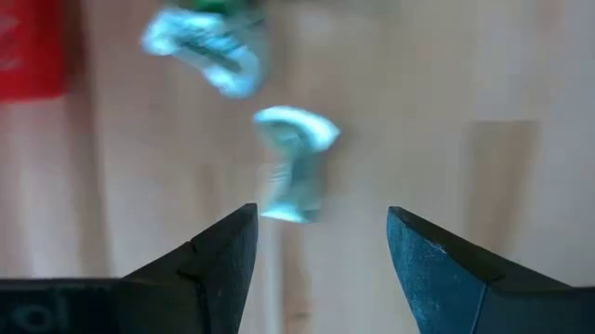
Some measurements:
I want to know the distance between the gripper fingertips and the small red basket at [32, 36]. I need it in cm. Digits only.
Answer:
14.8
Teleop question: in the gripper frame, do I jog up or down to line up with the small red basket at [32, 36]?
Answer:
up
